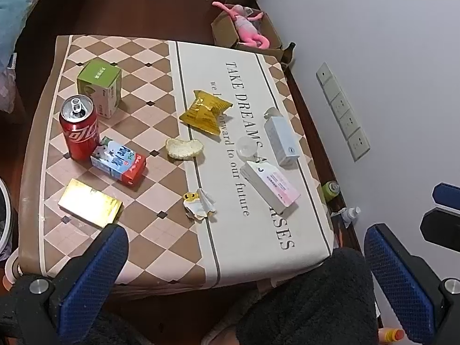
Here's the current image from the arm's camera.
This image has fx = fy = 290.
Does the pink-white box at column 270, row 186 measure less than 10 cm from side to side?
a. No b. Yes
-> b
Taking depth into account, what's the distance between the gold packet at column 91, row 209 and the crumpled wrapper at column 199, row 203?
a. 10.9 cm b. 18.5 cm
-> b
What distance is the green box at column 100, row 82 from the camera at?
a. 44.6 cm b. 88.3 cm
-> a
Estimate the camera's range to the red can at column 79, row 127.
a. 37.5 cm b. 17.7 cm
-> a
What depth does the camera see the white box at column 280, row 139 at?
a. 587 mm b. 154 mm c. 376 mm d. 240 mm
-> a
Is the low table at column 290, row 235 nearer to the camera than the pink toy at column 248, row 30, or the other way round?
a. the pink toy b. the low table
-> b
